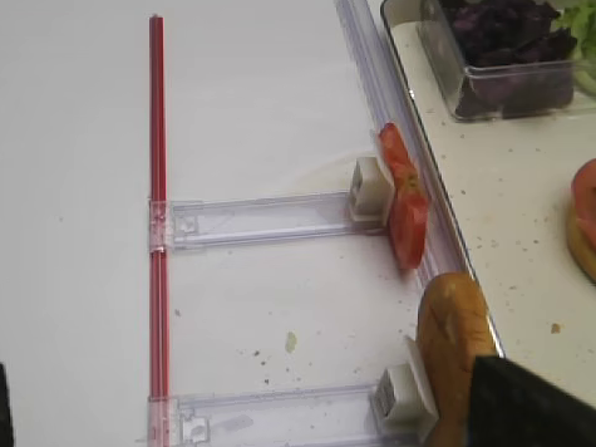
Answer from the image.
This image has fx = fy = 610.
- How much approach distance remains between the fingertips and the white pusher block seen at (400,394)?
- Roughly 0.15 m
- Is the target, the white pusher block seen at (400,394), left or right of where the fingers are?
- Right
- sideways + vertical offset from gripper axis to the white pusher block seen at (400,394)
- 0.08 m right and 0.10 m down
